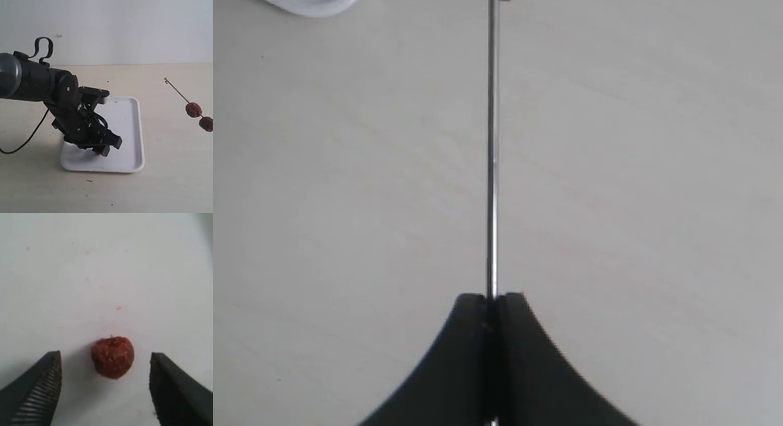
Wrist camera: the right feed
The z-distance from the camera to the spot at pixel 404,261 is 28.0 cm.
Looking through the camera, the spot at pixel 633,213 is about 28.2 cm away.
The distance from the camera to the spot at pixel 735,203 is 28.3 cm.
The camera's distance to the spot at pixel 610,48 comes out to 28.3 cm.
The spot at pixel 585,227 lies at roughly 28.1 cm from the camera.
